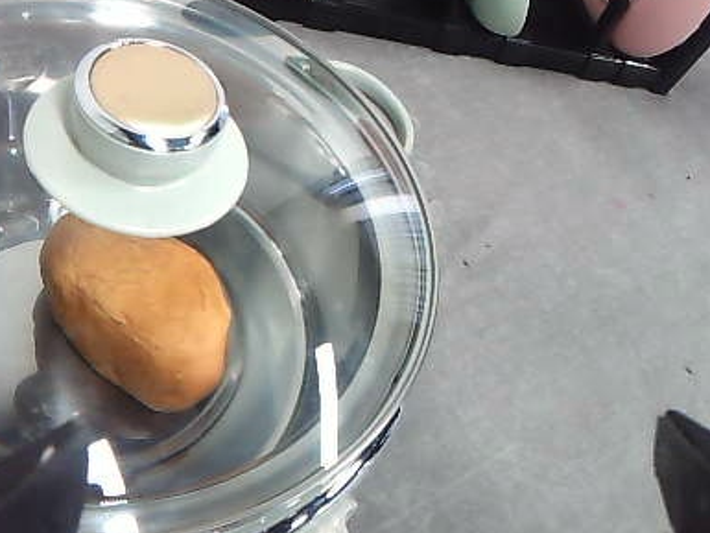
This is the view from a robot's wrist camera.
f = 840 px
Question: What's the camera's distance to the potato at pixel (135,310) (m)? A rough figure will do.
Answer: 0.33m

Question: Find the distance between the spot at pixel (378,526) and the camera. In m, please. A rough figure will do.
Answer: 0.42m

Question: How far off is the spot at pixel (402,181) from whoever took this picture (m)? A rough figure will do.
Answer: 0.36m

